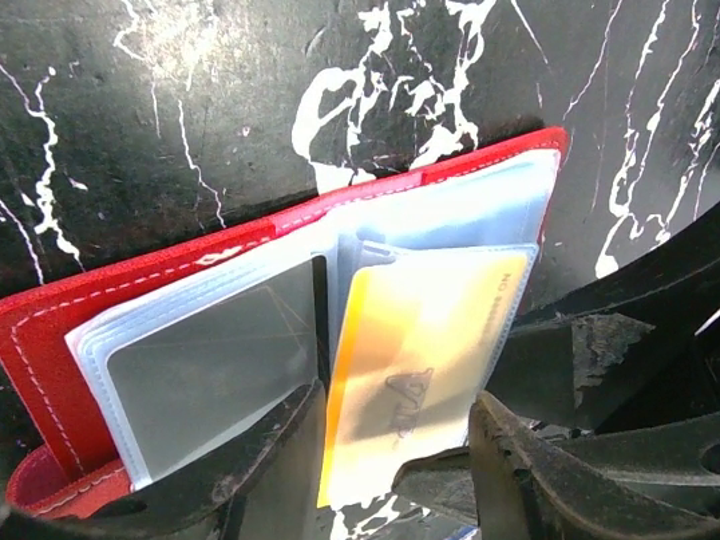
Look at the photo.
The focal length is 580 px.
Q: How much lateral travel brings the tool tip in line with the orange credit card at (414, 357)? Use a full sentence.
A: To be in line with the orange credit card at (414, 357), the fingertips should slide 0.006 metres to the right.
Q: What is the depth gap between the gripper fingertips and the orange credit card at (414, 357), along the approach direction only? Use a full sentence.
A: In the pointing direction, the distance still to close between the jaws and the orange credit card at (414, 357) is 0.012 metres.
